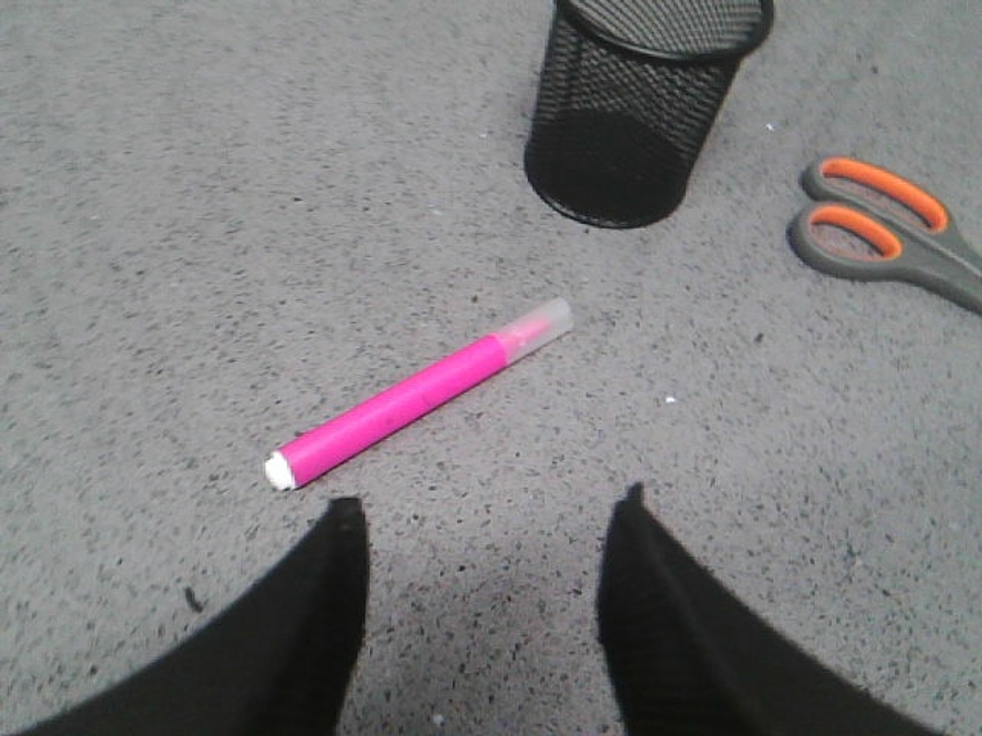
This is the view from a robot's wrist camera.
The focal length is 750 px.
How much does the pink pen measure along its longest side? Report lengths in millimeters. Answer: 136 mm
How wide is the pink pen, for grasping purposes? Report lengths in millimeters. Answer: 15 mm
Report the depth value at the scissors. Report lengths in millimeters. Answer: 352 mm
